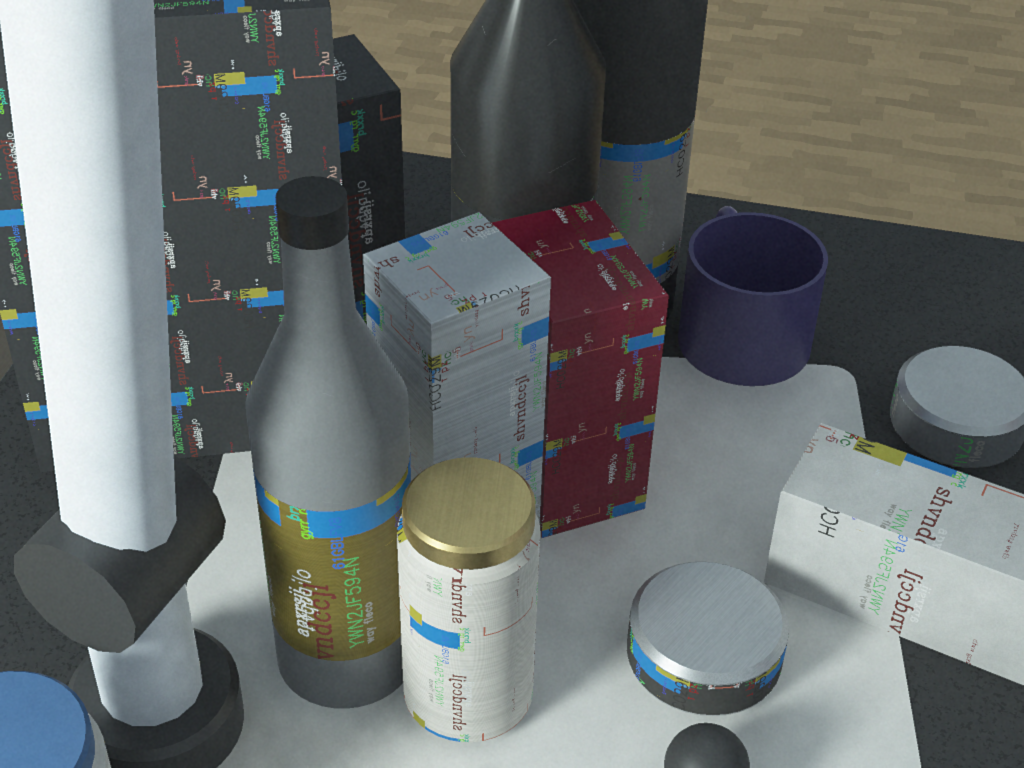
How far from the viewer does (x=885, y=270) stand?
3.689 feet

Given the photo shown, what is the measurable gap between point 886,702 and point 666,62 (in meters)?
0.39

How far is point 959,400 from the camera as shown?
967 mm

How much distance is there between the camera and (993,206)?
278.9cm

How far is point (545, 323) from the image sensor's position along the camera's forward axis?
783 mm

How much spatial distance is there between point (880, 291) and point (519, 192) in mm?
345

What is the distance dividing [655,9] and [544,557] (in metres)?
0.33

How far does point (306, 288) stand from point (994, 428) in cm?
48.0

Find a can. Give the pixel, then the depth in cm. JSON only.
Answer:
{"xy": [707, 638], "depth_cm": 82.0}

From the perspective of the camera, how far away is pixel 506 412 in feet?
2.65

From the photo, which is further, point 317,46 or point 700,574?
point 700,574

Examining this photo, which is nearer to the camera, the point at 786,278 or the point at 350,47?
the point at 350,47

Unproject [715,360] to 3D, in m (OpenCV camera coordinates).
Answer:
(0.134, -0.015, 1.021)

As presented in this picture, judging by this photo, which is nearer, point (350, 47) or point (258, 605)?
point (258, 605)

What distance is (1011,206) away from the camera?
2.79 metres

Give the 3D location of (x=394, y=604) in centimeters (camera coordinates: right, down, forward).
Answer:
(-6.0, 11.2, 79.0)

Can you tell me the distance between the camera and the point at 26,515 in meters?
0.93

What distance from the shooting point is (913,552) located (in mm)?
826

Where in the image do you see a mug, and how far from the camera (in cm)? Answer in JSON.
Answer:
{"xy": [746, 320], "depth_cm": 99.0}
